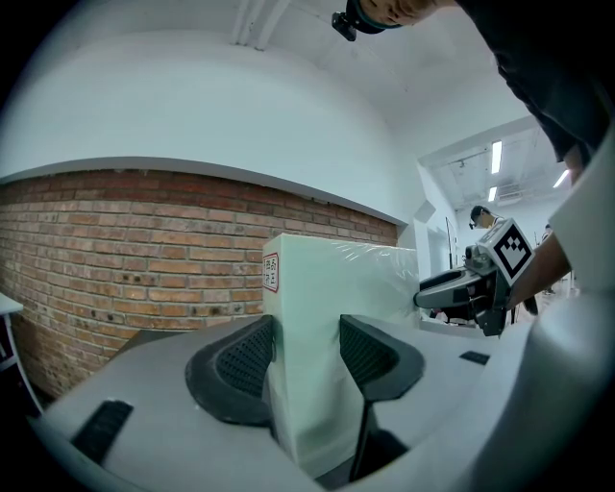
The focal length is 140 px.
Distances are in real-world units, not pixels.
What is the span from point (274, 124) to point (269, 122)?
0.027 m

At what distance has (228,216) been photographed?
1.964 ft

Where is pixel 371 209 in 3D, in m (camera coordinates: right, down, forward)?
(0.446, -0.248, 0.961)

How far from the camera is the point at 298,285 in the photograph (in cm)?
9.6

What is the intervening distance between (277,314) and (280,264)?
0.036 metres

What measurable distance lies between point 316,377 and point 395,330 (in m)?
0.075

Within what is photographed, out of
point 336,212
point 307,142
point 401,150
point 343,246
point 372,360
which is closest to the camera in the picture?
point 372,360

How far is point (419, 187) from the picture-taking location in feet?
3.843

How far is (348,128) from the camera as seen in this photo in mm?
952

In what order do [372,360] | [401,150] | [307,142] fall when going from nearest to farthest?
1. [372,360]
2. [307,142]
3. [401,150]

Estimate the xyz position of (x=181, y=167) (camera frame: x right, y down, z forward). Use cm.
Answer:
(-51.6, -31.5, 43.5)

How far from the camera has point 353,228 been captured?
100.7 cm

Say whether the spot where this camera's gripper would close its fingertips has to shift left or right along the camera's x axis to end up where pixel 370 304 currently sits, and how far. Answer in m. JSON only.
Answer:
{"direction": "right", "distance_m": 0.048}

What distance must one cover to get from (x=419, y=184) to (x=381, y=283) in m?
1.598

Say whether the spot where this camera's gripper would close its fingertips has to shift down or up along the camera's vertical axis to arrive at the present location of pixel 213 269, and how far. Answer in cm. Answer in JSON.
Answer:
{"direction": "down", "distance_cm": 5.0}

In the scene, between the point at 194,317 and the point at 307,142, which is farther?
the point at 307,142

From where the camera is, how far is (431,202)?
3.948 feet

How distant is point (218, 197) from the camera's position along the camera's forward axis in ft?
1.908

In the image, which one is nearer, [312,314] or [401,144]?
[312,314]

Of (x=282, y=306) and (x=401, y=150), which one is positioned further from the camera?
(x=401, y=150)

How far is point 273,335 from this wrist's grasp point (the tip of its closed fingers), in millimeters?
39

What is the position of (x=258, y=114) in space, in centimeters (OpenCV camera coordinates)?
(-25.1, -66.5, 57.1)

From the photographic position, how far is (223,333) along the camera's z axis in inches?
2.29

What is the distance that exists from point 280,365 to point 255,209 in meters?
0.675

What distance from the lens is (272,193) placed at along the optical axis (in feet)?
2.369

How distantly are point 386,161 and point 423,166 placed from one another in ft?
1.965

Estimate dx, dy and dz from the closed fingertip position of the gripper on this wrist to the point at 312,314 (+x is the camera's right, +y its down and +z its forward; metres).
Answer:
(-0.005, -0.004, -0.013)
